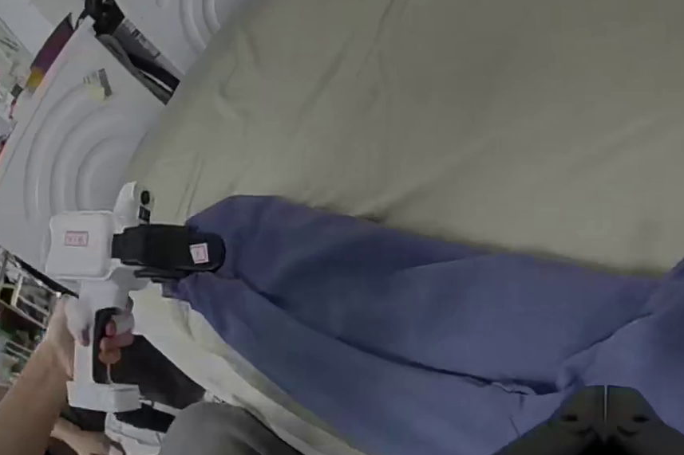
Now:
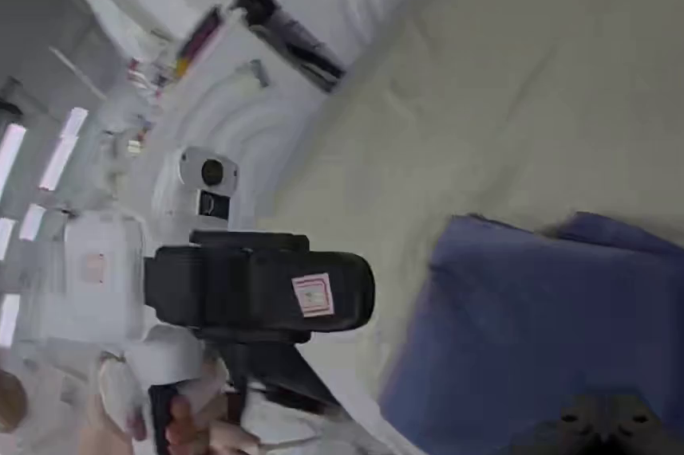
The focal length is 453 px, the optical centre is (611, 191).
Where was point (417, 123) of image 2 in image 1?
[240, 119]
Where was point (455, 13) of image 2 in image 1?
[277, 23]
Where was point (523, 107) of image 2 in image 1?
[319, 97]
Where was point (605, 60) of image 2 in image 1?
[379, 57]
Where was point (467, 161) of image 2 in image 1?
[276, 143]
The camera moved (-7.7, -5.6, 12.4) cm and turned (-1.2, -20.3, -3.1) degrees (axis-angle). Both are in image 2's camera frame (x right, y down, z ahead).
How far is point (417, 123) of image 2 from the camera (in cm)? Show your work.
Match in image 1: (240, 119)
Lens distortion: too large to triangulate
Depth ~ 56.9 cm
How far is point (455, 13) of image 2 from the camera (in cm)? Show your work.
Match in image 1: (277, 23)
Lens distortion: too large to triangulate
Depth ~ 76.0 cm
